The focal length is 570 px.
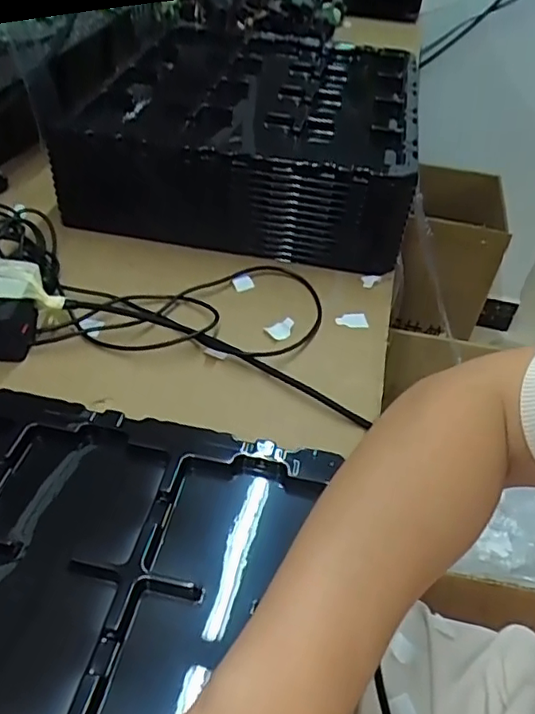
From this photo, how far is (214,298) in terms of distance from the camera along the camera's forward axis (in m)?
0.496

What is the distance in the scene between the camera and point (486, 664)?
0.392 m

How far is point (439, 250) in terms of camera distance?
44.24 inches

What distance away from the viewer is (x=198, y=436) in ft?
1.241

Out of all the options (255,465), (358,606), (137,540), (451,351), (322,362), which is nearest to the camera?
(358,606)

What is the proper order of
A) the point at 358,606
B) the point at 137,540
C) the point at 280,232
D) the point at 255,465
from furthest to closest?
the point at 280,232, the point at 255,465, the point at 137,540, the point at 358,606

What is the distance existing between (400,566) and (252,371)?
213 millimetres

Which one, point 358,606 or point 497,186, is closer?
point 358,606

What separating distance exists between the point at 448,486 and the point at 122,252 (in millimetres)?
384

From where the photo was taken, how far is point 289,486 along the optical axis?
36.3 cm

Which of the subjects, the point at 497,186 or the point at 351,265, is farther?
the point at 497,186

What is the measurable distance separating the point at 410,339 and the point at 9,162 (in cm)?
62.1

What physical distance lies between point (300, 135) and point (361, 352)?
236mm

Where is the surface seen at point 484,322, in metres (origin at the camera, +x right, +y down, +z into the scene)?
(0.609, -0.097, 1.602)

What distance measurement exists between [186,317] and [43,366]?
0.124m

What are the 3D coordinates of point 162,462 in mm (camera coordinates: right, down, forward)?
(-68, 69, 372)

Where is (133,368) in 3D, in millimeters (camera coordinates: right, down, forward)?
(-105, 9, 447)

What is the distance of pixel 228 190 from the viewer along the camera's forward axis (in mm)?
519

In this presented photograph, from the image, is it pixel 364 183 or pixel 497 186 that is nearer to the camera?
pixel 364 183

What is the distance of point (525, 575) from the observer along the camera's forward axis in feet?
2.353

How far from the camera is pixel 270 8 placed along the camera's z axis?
97.9 centimetres

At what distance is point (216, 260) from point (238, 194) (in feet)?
0.219

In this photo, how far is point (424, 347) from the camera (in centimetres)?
93.4
